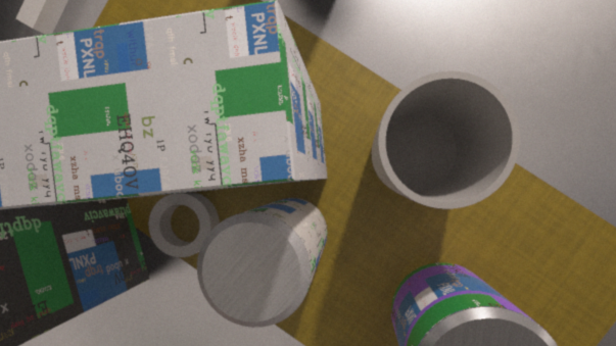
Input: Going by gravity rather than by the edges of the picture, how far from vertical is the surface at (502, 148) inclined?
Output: 0°.
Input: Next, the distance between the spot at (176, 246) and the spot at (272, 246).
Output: 0.152 m.
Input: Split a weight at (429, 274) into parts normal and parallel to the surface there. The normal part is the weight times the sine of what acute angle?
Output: 0°.
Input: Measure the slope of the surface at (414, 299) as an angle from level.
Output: 90°.
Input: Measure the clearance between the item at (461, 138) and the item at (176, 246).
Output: 0.127 m.
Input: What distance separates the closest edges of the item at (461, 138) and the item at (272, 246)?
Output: 0.050 m.
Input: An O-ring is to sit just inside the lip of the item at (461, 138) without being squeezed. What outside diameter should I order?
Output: 0.060 m.
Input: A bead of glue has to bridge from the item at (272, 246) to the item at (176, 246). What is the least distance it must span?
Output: 0.033 m.
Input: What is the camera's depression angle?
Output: 84°.
